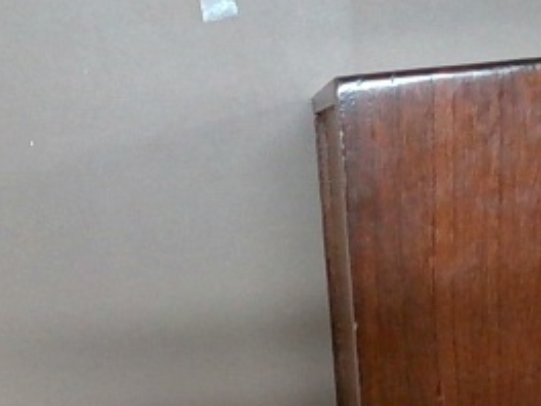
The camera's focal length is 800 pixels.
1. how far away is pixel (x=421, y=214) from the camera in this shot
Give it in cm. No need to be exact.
36
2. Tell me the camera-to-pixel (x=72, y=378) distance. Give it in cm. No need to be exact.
58
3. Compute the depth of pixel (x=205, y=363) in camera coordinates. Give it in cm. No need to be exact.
58
